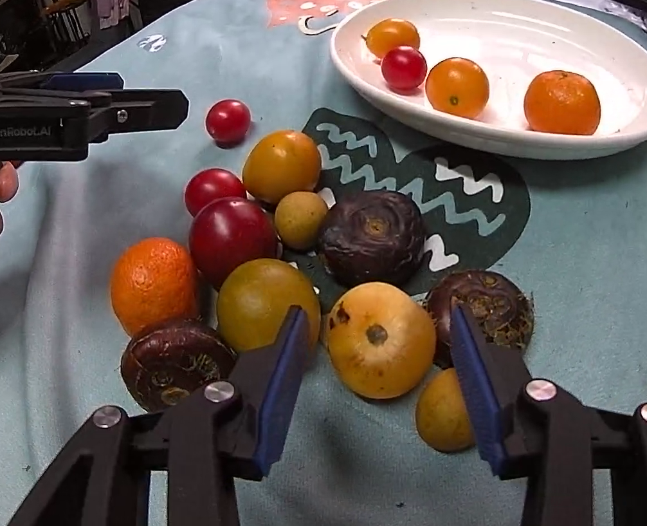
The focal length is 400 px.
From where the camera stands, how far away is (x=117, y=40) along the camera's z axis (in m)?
1.533

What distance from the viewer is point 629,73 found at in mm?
215

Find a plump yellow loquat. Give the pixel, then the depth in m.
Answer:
[380, 339], 0.121 m

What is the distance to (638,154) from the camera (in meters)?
0.183

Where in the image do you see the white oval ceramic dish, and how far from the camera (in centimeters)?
(579, 17), 25.1 centimeters

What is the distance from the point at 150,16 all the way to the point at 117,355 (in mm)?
1993

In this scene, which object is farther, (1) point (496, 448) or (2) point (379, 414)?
(2) point (379, 414)

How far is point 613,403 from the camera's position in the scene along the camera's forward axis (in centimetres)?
11.2

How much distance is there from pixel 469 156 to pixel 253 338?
0.499 feet

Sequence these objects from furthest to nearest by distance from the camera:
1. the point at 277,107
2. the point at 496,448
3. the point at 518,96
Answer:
1. the point at 277,107
2. the point at 518,96
3. the point at 496,448

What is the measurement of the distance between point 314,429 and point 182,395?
47mm

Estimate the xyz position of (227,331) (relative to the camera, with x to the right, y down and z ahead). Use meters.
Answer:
(-0.035, 0.025, 0.139)

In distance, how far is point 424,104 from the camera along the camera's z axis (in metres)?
0.229

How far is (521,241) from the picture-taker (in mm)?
166

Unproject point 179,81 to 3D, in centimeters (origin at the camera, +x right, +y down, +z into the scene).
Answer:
(-13.5, -15.7, 31.3)

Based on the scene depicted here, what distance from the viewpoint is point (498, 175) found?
0.191 meters

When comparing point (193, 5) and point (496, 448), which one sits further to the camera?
point (193, 5)

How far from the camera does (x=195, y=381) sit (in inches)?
4.97

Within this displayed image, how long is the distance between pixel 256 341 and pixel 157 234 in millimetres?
108
